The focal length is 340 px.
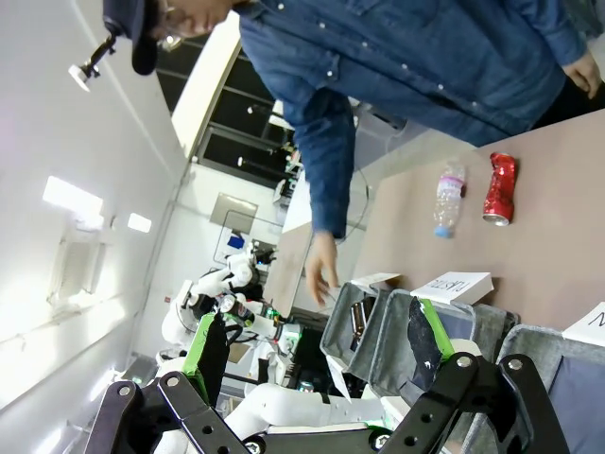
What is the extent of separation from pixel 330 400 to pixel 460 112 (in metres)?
0.832

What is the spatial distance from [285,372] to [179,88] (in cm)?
444.4

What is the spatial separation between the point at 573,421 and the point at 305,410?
721mm

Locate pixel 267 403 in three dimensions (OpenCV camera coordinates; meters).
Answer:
(-0.093, 0.449, 0.847)

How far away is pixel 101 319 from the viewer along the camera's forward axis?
326.9cm

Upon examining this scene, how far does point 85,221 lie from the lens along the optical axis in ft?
8.487

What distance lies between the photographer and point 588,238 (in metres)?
0.368

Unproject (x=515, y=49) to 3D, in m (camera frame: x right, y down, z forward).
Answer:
(0.382, -0.332, 0.474)

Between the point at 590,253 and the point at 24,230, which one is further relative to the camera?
the point at 24,230

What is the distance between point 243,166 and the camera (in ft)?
16.889

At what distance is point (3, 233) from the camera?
1494 mm

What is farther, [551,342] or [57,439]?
[57,439]

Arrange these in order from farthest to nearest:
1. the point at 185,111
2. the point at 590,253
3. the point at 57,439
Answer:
the point at 185,111 → the point at 57,439 → the point at 590,253

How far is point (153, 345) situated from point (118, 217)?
2.996m

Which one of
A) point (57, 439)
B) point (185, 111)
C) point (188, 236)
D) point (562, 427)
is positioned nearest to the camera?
point (562, 427)

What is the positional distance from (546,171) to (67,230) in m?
2.909

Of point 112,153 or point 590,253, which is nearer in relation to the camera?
point 590,253

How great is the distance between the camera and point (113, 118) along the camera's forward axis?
2.529 metres

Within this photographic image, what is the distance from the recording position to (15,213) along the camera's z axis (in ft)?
5.190

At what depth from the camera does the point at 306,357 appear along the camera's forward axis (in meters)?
2.009

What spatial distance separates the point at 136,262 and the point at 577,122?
4772 millimetres

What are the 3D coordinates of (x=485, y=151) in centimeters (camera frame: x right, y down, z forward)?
(39.6, -18.1, 66.6)

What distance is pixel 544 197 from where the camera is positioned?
0.475m
